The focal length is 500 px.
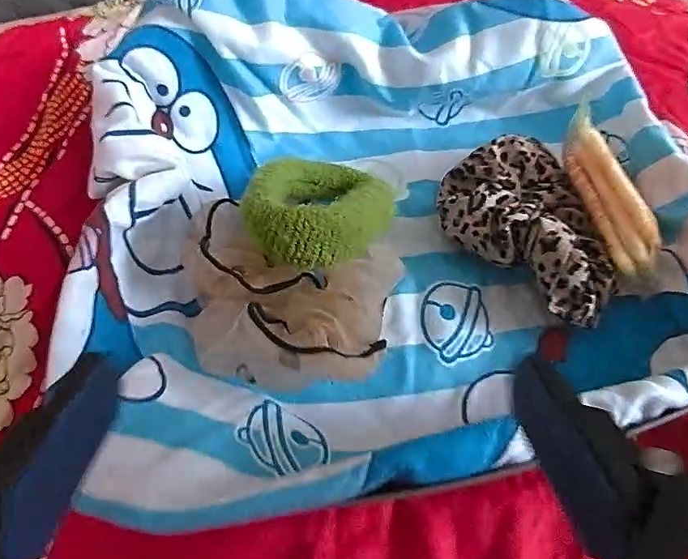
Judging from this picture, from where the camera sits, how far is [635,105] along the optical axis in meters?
0.242

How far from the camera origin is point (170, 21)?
8.55 inches

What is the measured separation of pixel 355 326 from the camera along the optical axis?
17.7cm

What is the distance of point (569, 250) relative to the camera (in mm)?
194

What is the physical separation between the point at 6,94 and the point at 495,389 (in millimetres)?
355

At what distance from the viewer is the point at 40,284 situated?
0.693 ft

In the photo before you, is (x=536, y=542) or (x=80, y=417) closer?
(x=80, y=417)

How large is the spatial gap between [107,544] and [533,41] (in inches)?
12.51

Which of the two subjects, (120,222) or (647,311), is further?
(647,311)

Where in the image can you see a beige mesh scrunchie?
[294, 317]

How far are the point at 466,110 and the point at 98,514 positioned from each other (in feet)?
0.886

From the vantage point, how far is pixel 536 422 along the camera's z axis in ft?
0.337

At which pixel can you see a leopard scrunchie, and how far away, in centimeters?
[522, 219], 20.2 centimeters

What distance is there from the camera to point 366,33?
9.71 inches

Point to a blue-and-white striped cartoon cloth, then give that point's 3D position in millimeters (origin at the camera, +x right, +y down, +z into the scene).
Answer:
[369, 83], at (14, -107, 260)

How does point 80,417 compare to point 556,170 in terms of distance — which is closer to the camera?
point 80,417

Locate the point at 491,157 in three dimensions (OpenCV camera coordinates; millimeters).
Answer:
(73, -59, 235)

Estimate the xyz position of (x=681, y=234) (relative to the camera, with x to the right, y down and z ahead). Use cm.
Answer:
(17.0, -1.7, 21.0)

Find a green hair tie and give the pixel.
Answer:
[318,212]

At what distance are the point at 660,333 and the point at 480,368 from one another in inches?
3.71

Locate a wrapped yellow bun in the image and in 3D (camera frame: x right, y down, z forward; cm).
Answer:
(610, 203), at (12.4, -3.2, 20.8)

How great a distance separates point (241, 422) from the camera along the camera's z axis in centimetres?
17.7
